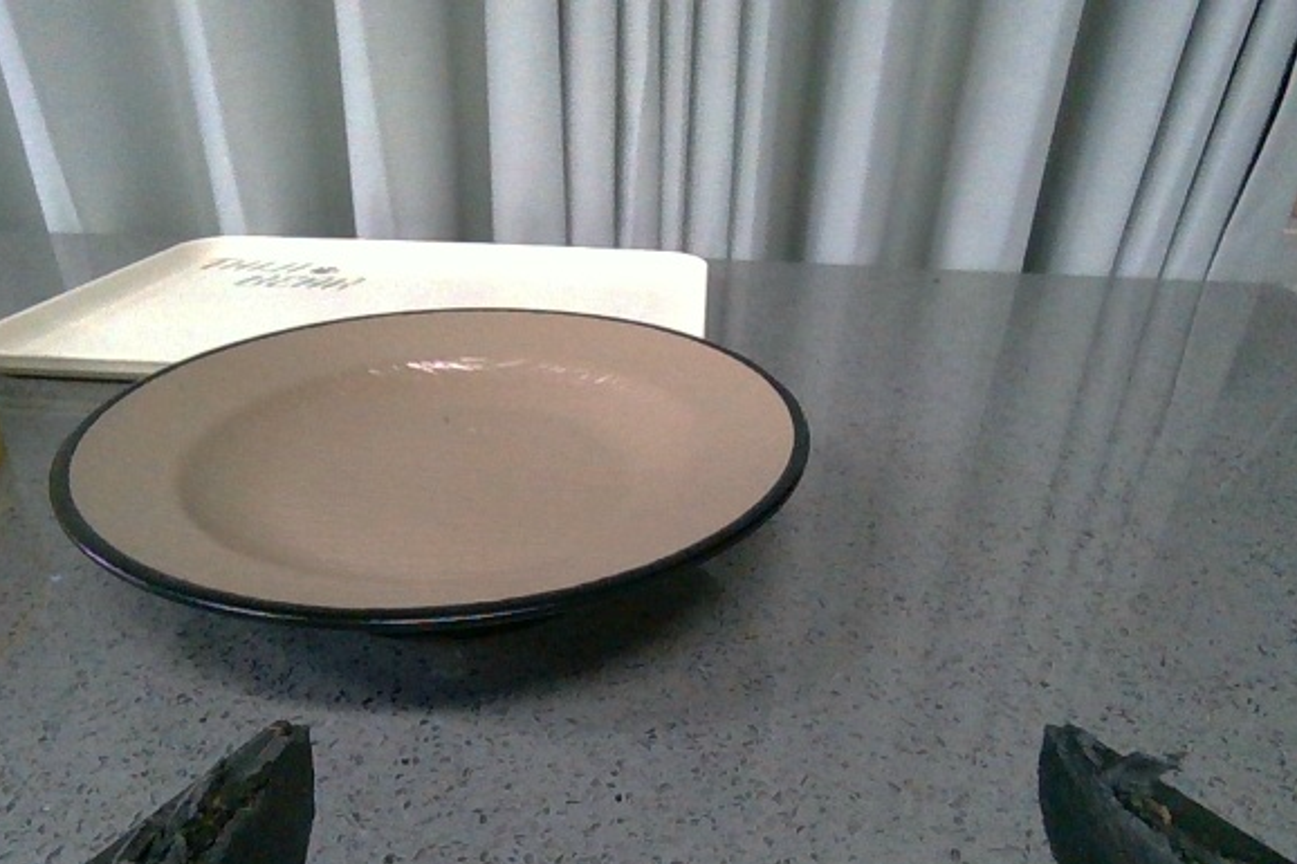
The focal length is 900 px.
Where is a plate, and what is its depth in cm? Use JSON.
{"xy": [427, 470], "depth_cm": 31.2}
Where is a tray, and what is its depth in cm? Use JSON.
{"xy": [196, 297], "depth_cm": 57.3}
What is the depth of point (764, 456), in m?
0.263
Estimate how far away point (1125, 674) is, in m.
0.250
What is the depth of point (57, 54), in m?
0.675
